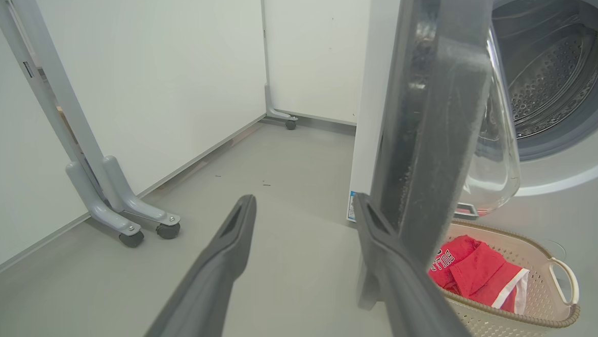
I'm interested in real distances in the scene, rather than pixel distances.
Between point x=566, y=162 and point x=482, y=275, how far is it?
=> The real-world distance between point x=482, y=275 and point x=566, y=162 is approximately 11.6 inches.
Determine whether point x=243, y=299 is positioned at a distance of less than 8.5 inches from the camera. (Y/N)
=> N
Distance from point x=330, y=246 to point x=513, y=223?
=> The distance of point x=513, y=223 from point x=330, y=246 is about 17.1 inches.
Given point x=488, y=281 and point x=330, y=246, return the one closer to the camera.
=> Between point x=488, y=281 and point x=330, y=246, the one more in the foreground is point x=488, y=281.
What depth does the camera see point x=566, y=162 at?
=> The image puts point x=566, y=162 at a depth of 18.6 inches.
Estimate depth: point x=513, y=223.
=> Point x=513, y=223 has a depth from the camera of 21.6 inches.
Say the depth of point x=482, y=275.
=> The z-distance from the camera to point x=482, y=275 is 17.0 inches.
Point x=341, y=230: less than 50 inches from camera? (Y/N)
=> Y
